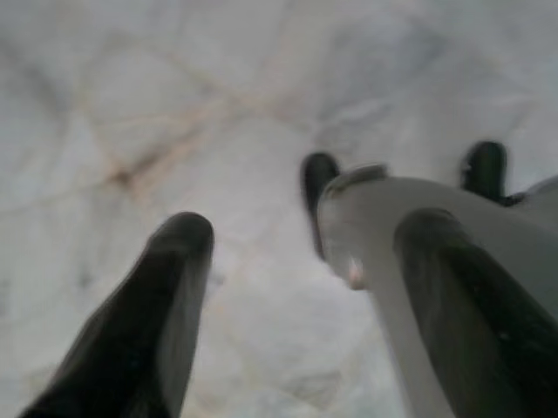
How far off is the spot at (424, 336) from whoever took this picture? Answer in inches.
About 3.4 in
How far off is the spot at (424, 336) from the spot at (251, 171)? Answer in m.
About 0.523 m
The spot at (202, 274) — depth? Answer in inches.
About 3.6 in
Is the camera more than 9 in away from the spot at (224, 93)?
Yes
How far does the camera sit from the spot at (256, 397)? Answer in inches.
About 27.0 in
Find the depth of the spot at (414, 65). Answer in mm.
About 553 mm
